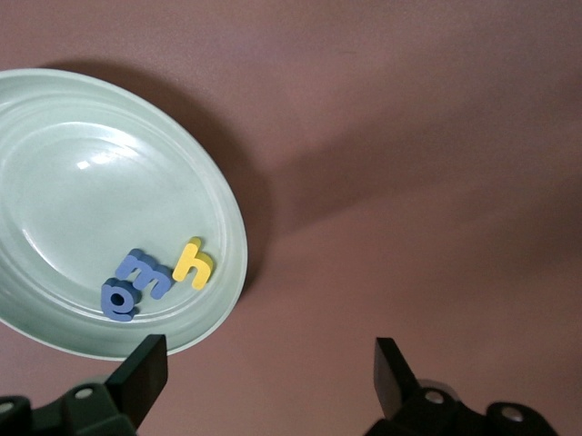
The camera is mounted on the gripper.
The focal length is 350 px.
[request] Tell me if the blue rounded letter at (117, 300) is further right than the fingers.
A: No
B: Yes
[reply] A
[request] How far does the blue rounded letter at (117, 300) lie from the point of view of this shot?
A: 10.2 inches
B: 15.8 inches
[reply] A
